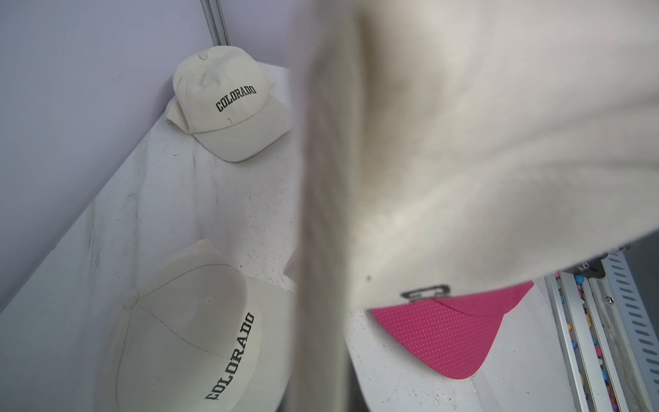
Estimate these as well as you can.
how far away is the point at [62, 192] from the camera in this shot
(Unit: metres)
0.354 metres.
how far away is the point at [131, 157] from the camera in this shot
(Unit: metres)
0.419 metres.
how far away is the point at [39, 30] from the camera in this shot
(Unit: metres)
0.289 metres.
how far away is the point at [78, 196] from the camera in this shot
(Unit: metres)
0.378 metres.
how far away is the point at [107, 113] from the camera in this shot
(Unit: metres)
0.393 metres.
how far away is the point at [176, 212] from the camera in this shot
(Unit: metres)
0.377 metres.
